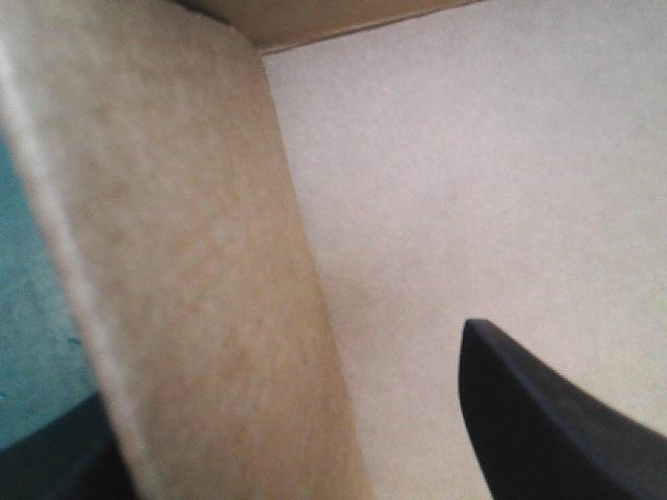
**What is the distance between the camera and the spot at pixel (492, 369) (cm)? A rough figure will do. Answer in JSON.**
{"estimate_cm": 10}

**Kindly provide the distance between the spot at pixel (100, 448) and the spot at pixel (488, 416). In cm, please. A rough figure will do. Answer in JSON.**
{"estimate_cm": 7}

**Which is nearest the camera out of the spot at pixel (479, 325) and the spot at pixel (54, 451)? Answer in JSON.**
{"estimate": "spot at pixel (54, 451)"}

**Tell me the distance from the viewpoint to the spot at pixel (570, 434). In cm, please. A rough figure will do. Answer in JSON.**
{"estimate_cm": 7}

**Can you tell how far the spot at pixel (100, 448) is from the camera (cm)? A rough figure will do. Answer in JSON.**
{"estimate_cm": 7}

